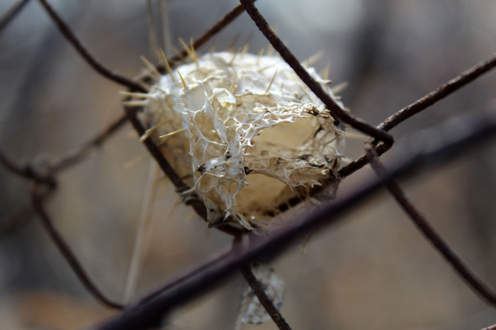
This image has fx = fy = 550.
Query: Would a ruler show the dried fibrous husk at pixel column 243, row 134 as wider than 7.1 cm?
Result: Nope
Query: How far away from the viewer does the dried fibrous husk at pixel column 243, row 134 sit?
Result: 12.1 cm
